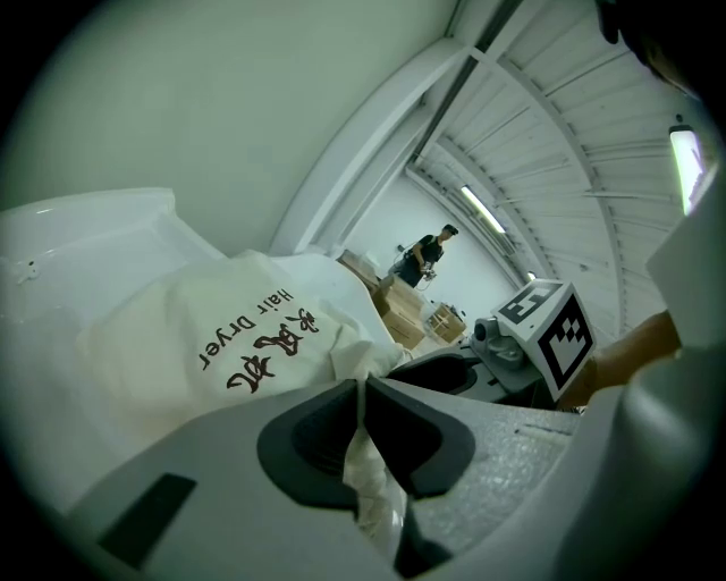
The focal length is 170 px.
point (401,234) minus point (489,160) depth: 2.24 m
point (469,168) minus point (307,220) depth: 1.20 m
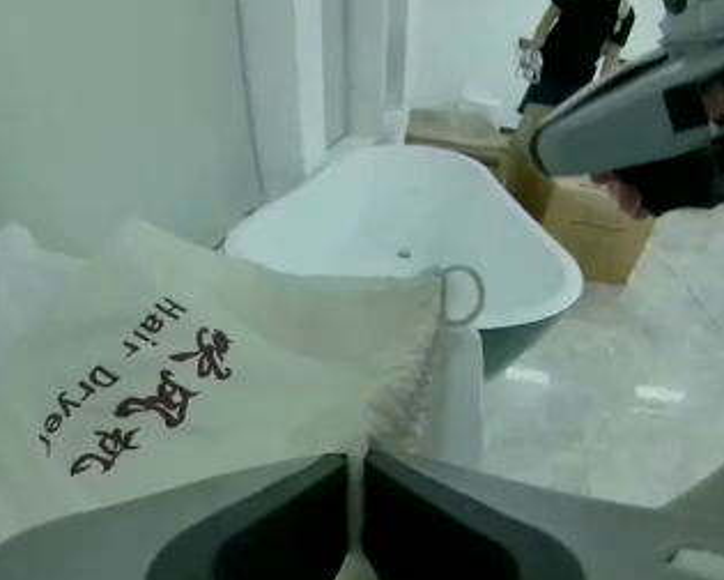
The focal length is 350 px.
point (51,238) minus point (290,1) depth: -0.30 m
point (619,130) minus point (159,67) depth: -0.47 m
